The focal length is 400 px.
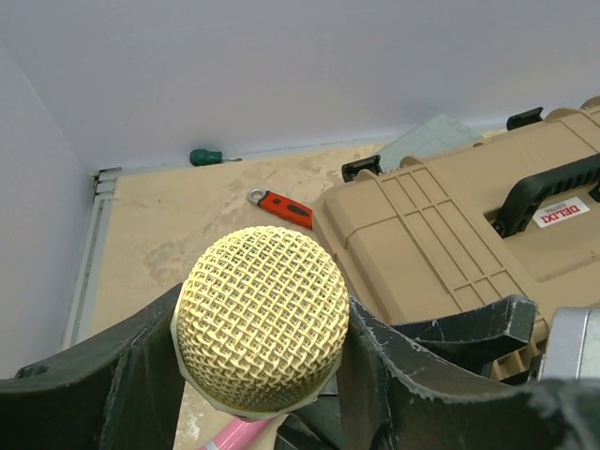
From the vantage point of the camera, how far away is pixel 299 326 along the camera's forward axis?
105 millimetres

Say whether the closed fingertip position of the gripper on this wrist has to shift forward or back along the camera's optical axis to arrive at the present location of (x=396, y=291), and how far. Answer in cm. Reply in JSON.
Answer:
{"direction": "forward", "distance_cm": 20.0}

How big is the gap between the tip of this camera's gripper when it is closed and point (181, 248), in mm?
520

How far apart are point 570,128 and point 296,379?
48.1 cm

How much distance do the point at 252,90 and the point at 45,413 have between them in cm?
67.0

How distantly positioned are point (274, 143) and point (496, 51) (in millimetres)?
408

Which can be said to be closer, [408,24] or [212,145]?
[408,24]

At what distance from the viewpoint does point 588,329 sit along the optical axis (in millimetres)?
123

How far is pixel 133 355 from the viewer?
83 mm

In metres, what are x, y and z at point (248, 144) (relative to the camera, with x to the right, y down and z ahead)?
(-0.098, -0.152, 0.764)

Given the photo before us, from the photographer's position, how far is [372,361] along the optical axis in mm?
87

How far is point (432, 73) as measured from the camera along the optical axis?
69.0cm

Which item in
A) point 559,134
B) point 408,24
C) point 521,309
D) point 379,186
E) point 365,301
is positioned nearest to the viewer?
point 521,309

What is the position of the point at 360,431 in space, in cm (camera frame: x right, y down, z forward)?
(1.5, 5.0, 9.7)

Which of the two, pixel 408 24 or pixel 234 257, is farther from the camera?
pixel 408 24

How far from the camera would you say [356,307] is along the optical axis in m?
0.12

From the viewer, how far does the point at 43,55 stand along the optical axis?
0.57 meters

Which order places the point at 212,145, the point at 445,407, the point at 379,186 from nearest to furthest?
the point at 445,407 → the point at 379,186 → the point at 212,145

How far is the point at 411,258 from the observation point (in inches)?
14.36

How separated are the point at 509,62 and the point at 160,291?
685mm

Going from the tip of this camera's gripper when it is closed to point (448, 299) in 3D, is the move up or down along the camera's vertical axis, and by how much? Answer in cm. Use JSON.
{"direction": "down", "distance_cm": 3.7}

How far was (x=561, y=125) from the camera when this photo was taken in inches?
17.93

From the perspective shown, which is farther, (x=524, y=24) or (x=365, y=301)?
(x=524, y=24)

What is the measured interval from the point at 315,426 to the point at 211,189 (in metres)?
0.56

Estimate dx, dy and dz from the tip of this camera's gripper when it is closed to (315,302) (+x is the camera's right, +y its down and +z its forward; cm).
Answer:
(1.7, -0.4, -3.7)

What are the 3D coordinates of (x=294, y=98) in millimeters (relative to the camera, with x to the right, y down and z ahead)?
(-10, -217, 695)

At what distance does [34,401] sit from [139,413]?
0.139 feet
